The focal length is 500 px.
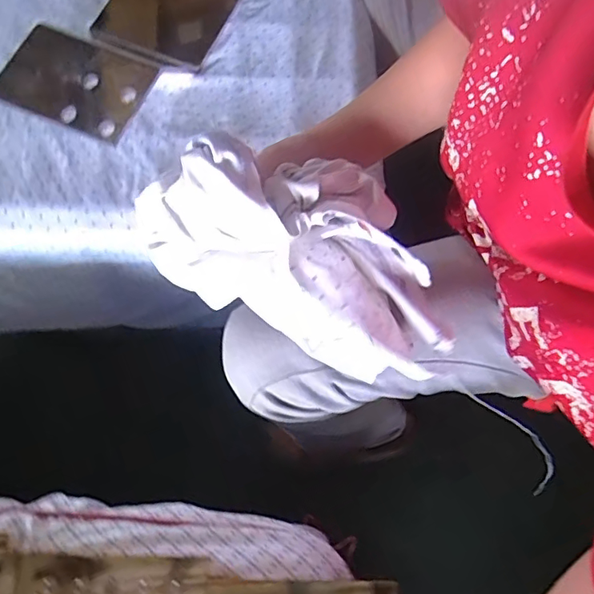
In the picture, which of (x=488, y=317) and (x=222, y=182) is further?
(x=488, y=317)

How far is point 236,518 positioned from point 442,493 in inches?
18.39

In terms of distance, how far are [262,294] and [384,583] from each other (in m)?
0.25

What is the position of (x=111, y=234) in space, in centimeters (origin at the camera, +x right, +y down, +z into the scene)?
(-19.7, -6.7, 53.4)

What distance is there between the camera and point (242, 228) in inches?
14.61

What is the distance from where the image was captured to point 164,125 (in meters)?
0.58

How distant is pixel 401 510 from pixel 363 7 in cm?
73.2

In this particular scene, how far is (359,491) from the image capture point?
2.709ft

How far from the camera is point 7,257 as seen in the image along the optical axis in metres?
0.56

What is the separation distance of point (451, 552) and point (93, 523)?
0.55m

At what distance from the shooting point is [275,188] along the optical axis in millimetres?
363

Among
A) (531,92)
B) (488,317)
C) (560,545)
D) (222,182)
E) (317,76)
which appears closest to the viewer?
(531,92)

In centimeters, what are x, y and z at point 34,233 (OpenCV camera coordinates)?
(-27.9, -6.8, 53.4)

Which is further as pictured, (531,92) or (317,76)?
(317,76)

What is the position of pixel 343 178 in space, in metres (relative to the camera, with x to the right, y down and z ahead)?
(0.035, -0.088, 0.374)

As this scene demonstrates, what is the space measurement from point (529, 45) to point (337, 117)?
0.20m

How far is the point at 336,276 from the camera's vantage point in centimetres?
35.5

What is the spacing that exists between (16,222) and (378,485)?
0.65 meters

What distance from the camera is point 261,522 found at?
45.2 cm

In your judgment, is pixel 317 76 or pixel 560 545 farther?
pixel 560 545

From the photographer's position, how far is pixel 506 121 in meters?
0.27

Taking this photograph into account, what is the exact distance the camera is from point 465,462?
819mm

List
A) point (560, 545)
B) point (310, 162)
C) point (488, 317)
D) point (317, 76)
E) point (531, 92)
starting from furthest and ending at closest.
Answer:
point (560, 545)
point (317, 76)
point (488, 317)
point (310, 162)
point (531, 92)
